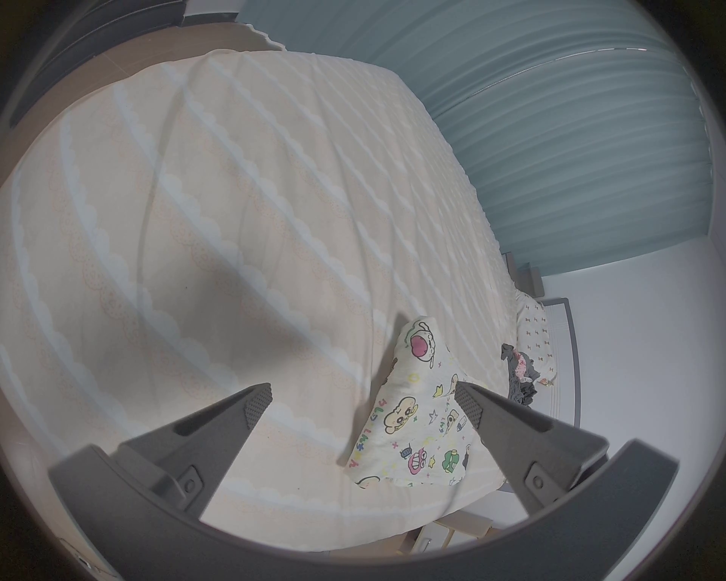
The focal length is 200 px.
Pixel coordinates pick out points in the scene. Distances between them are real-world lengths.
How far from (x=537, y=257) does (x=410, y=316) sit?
1.972 m

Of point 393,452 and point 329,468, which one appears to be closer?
point 329,468

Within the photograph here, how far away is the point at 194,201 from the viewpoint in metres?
0.126

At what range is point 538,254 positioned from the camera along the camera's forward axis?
1.411m

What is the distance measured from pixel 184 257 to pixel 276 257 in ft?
0.262

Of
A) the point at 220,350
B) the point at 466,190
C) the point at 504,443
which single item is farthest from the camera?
the point at 466,190

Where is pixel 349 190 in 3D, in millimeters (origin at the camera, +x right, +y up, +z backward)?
(-16, 141, -259)

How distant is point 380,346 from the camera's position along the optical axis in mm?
241

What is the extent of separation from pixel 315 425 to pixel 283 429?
33mm

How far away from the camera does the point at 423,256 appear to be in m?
0.361

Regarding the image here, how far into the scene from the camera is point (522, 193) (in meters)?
1.057

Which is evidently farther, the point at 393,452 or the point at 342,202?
the point at 342,202

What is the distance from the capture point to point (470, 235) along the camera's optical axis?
647 mm

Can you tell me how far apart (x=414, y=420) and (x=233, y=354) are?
0.684ft

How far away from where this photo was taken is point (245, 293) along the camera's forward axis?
0.149 meters

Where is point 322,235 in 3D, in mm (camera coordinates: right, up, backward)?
(-44, 62, -214)

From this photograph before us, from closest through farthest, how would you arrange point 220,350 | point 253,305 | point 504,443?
1. point 504,443
2. point 220,350
3. point 253,305

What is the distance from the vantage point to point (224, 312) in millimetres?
134

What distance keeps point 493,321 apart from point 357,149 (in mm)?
741

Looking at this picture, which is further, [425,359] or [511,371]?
[511,371]

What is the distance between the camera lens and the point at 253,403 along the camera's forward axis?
0.073m

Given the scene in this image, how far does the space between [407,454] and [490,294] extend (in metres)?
0.690

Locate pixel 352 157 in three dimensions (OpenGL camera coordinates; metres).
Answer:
(-0.014, 0.213, -0.278)
